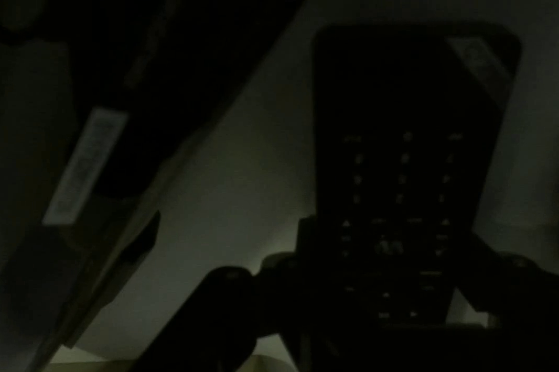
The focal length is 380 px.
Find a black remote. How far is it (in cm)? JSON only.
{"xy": [413, 80], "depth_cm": 10.9}
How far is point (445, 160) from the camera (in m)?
0.123
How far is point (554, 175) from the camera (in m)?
0.137
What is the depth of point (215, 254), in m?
0.170
